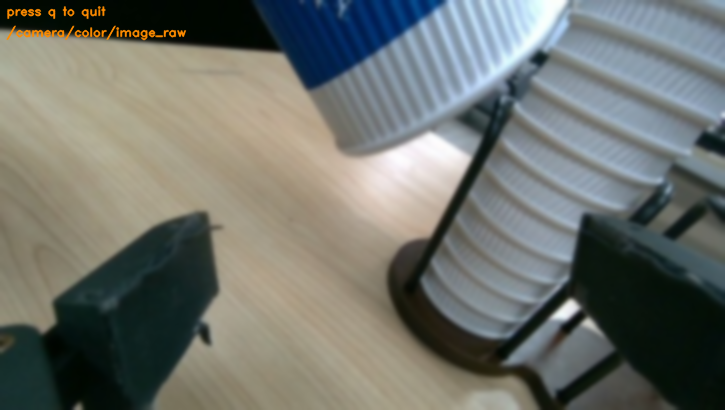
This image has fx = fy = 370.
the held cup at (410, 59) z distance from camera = 3.5 in.
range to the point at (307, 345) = 7.2 in.
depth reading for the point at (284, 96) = 17.3 in.
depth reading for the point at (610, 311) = 3.0 in.
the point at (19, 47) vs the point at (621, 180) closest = The point at (621, 180).
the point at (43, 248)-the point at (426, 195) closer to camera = The point at (43, 248).
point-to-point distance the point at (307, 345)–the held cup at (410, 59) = 5.7 in.
